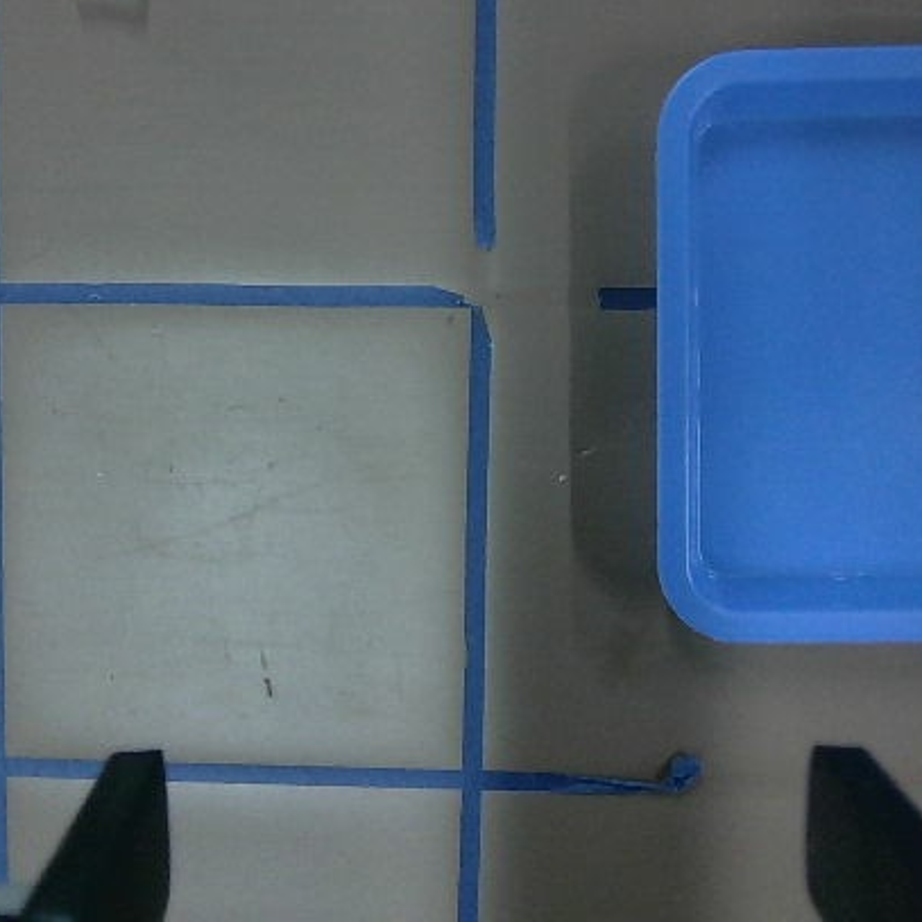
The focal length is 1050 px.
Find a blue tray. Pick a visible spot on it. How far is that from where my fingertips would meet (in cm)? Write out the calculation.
Where the fingertips would meet: at (492, 759), depth: about 16.0 cm
Blue tray: at (895, 225), depth: about 49.3 cm
Forward = object depth - fingertip depth = 49.3 - 16.0 = 33.3 cm
Right of the fingertips: about 21.5 cm
Down from the fingertips: about -13.1 cm
Straight-line distance = sqrt(forward^2 + right^2 + down^2) = sqrt(33.3^2 + 21.5^2 + (-13.1)^2) = 41.7 cm
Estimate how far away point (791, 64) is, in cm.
46.0
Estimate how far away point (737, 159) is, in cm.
49.3
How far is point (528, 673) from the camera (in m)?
0.518
